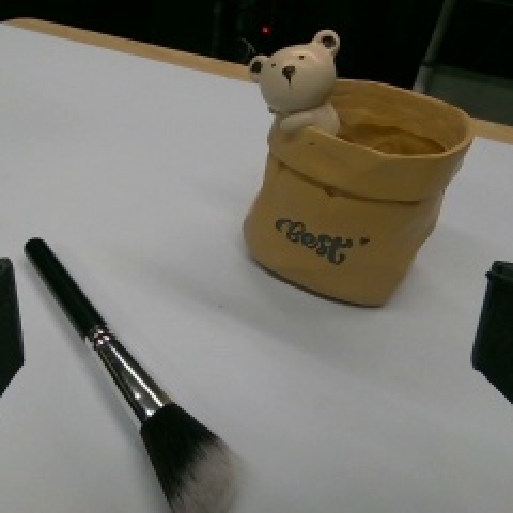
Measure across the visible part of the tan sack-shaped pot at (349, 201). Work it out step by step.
Actual size ≈ 9.8 cm
Edge pixels: (267, 268), (378, 83)
Apparent size = sqrt((378 - 267)^2 + (268 - 83)^2) = 216 px
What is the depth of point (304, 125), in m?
0.17
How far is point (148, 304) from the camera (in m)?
0.21
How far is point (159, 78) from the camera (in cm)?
43.3
